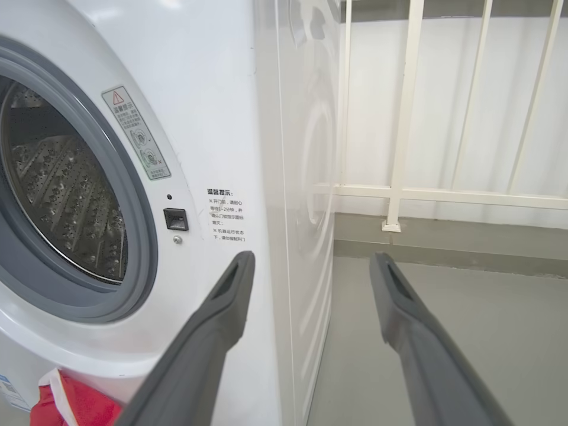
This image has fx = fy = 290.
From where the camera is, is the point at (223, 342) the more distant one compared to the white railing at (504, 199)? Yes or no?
no
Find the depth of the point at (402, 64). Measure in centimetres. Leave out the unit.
108.6
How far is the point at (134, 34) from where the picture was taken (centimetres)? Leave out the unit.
22.3
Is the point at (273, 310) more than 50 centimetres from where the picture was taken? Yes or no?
no
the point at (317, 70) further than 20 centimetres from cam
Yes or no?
yes
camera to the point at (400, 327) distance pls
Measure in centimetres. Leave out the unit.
7.7
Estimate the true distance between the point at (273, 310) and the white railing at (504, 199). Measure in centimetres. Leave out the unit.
115.7
